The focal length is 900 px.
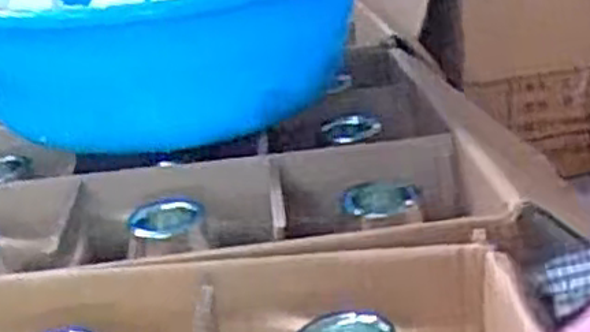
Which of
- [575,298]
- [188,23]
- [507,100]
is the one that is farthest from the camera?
[507,100]

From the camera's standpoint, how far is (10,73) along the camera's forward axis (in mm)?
641

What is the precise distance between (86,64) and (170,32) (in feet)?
0.218

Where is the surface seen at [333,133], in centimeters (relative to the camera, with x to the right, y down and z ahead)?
(3.1, -2.7, 73.2)

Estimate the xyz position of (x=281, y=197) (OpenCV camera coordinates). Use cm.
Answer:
(-1.1, 2.4, 67.9)

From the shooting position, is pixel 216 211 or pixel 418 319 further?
pixel 216 211

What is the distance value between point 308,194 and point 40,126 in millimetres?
213

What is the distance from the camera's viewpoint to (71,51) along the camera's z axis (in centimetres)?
61.1

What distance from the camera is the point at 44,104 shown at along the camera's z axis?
658mm

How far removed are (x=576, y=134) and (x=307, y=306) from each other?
1.056m

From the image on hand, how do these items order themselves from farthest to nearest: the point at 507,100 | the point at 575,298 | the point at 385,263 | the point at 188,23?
1. the point at 507,100
2. the point at 188,23
3. the point at 385,263
4. the point at 575,298

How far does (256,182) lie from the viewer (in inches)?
26.34

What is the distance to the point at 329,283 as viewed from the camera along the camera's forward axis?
1.707ft

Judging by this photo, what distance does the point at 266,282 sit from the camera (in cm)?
51.6

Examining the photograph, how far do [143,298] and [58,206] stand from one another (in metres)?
0.174

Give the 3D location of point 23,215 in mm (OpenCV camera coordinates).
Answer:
(-202, 37, 658)

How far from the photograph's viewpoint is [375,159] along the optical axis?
2.256ft

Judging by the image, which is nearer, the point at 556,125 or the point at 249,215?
the point at 249,215

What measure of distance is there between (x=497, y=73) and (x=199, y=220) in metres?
0.879

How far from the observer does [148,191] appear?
0.664 metres

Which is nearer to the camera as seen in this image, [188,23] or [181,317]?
[181,317]

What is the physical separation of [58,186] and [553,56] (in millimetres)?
965

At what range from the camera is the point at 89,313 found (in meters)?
0.519
